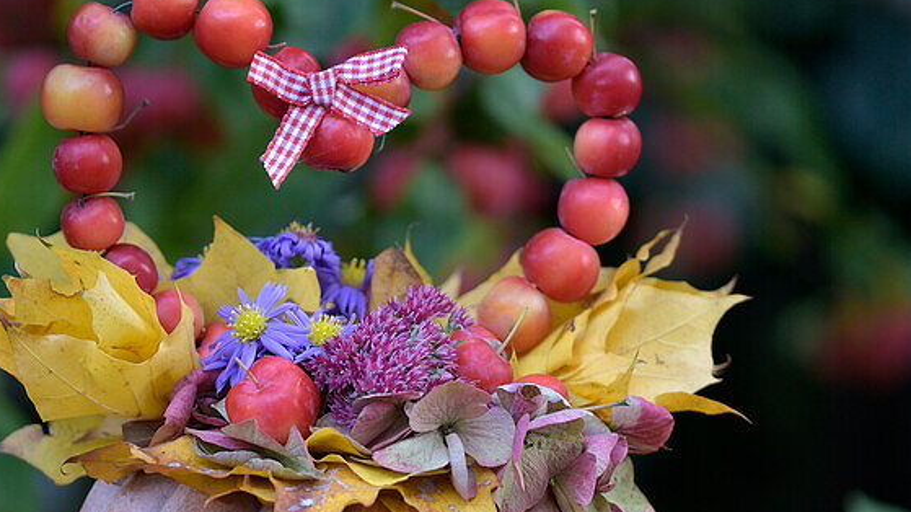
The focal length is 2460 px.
The z-distance from the camera to the red and white checked ribbon bow @ <323, 100> is 84 centimetres.
The depth of the spot at pixel <326, 416> is 82 centimetres.
The spot at pixel <550, 476> has a depth from the camera of 81 centimetres.
The image puts the spot at pixel <295, 428> at a depth of 79 centimetres.
The spot at pixel <390, 382> lies at roughly 80 centimetres from the camera.
The estimated distance from the spot at pixel <390, 382> to the red and white checked ribbon bow @ <323, 100> is 11 centimetres.
